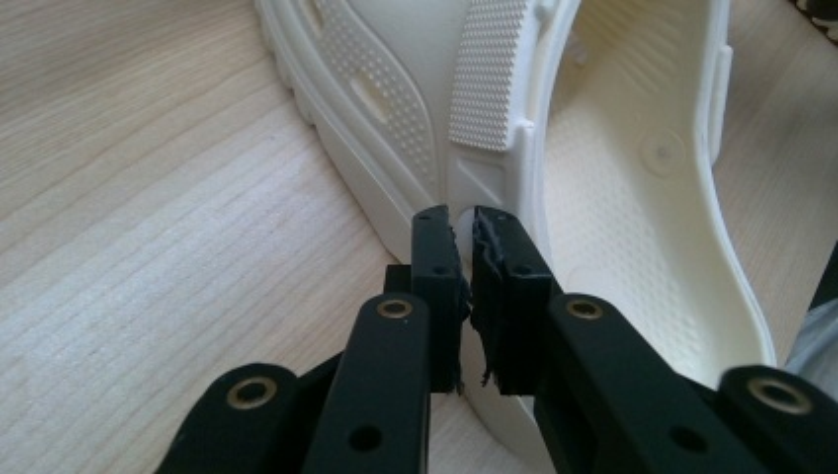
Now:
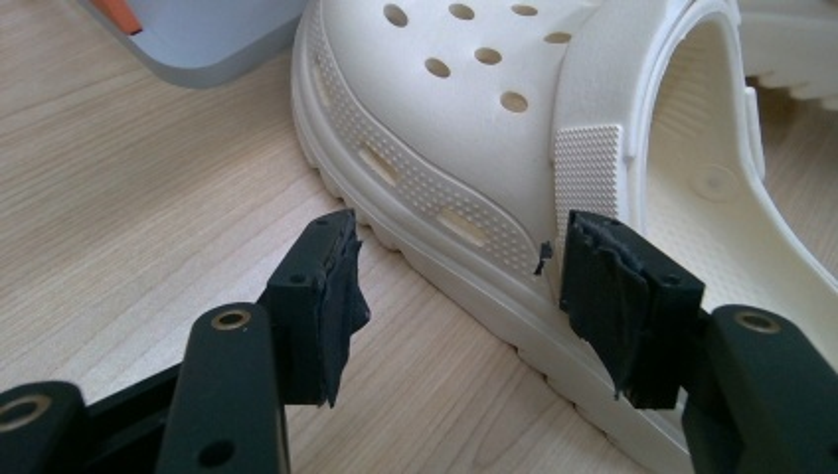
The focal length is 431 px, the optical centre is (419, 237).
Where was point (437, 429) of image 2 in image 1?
hidden
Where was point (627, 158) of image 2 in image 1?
moved
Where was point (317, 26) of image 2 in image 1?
out of view
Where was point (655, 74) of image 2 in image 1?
out of view
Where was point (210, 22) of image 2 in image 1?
out of view
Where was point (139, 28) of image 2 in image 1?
out of view
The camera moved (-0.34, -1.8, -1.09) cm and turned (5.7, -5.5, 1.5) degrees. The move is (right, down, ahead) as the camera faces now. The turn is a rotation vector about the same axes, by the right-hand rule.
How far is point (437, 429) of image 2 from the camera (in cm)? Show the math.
In image 1: hidden, so can't triangulate
Depth ~ 15.3 cm
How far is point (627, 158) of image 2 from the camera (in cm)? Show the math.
In image 1: it moved, so can't triangulate
Depth ~ 9.2 cm
